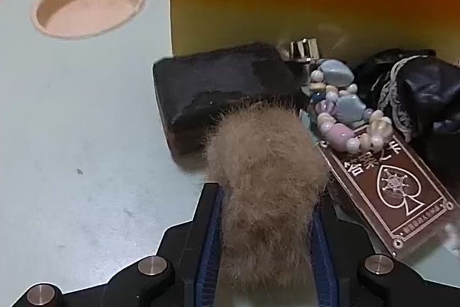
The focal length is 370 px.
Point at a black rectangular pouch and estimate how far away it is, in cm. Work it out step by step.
Position in the image: (222, 87)
Opposite edges: (159, 115), (284, 62)
Apparent size = sqrt((284 - 159)^2 + (115 - 62)^2) = 136 px
Actual size ≈ 5.9 cm
Distance from the camera = focal length * actual size / apparent size = 370 * 5.9 / 136 = 16.1 cm
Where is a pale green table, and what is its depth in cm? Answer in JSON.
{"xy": [22, 141], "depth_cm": 14.8}
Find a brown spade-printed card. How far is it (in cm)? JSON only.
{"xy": [392, 190], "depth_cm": 13.3}
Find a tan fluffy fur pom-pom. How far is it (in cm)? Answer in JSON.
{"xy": [265, 178], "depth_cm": 11.7}
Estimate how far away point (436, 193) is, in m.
0.13
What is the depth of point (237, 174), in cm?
12.0
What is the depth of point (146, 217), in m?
0.14
